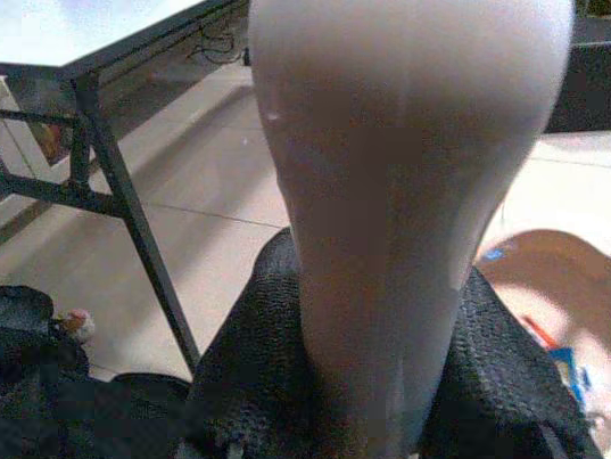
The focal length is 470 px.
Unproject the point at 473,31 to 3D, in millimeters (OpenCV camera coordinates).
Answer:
(16, -18, 42)

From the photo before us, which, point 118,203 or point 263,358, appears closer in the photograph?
point 263,358

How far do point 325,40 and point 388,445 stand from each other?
0.054 meters

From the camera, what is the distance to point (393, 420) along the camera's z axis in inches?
2.45

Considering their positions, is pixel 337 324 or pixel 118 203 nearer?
pixel 337 324

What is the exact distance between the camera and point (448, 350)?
0.194ft

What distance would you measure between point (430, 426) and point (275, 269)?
30 millimetres

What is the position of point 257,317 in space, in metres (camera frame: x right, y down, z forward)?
(-0.006, 0.012, 0.062)

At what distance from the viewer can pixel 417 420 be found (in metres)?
0.064

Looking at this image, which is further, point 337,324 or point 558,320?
point 558,320

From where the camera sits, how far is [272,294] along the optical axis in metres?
0.065

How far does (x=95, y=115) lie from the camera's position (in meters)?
0.513

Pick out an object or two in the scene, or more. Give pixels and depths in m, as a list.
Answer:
- pale broom handle [404, 172]: 0.047 m

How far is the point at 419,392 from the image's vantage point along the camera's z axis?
6.0cm

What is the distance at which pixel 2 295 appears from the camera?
96.3 cm

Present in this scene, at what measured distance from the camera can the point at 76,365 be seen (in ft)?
2.989

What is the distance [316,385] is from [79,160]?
25.63 inches
